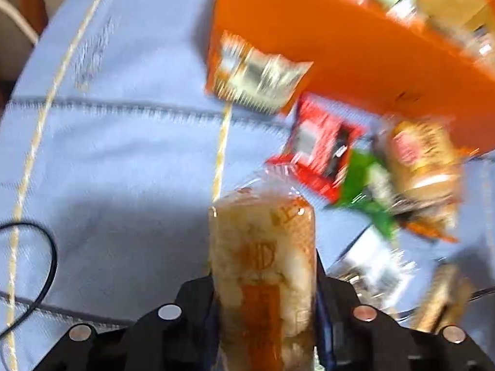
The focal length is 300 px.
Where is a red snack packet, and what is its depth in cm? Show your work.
Location: (316, 152)
Endpoints: (291, 134), (347, 164)
Size in pixels = √((347 − 291)² + (164 − 134)²) = 64 px
True size ≈ 5.4 cm
Distance = focal length × true size / size in pixels = 300 × 5.4 / 64 = 25.3 cm
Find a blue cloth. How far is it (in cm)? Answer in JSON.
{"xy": [124, 163], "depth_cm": 22.0}
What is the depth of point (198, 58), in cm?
25.4
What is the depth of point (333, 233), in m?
0.246
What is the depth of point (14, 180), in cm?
19.1
